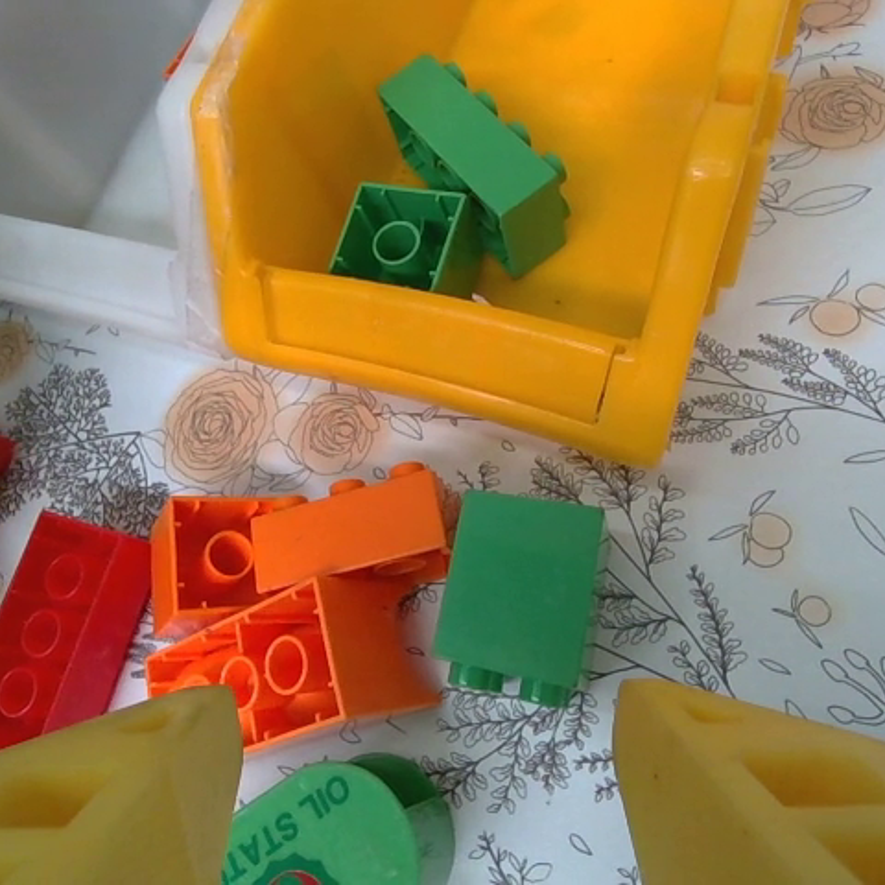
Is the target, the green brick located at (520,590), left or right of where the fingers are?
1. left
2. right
2
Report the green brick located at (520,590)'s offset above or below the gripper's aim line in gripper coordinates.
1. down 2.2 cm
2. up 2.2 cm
1
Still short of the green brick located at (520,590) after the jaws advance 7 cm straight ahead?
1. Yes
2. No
2
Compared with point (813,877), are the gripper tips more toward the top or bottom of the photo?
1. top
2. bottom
1
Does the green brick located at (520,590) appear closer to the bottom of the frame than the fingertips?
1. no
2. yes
1
